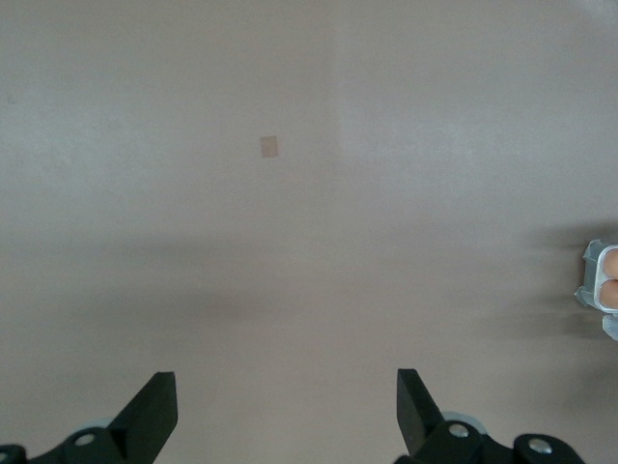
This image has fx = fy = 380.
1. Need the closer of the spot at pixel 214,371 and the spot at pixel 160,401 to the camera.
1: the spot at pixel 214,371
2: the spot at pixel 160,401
2
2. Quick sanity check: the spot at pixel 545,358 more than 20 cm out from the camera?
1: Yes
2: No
1
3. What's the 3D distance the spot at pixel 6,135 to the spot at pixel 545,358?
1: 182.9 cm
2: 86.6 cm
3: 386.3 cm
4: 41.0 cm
2
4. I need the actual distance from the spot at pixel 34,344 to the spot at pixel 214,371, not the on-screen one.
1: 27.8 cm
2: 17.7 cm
1
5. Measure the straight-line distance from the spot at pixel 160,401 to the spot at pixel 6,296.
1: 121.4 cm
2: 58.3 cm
2
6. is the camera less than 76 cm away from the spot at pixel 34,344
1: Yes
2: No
1
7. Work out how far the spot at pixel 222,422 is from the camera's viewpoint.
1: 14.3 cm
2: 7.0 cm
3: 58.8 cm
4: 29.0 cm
3
